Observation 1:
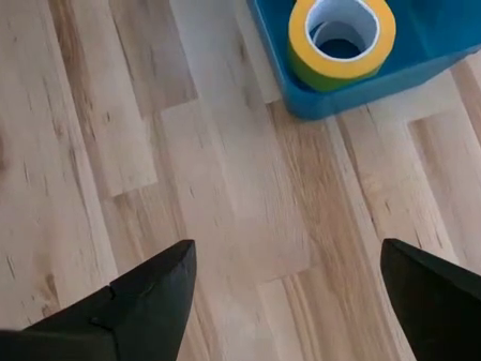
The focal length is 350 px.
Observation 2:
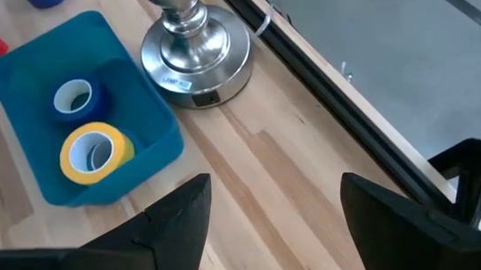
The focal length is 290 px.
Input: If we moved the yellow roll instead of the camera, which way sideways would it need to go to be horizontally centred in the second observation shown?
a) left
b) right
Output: b)
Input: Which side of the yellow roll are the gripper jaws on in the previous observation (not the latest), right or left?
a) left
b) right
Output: a)
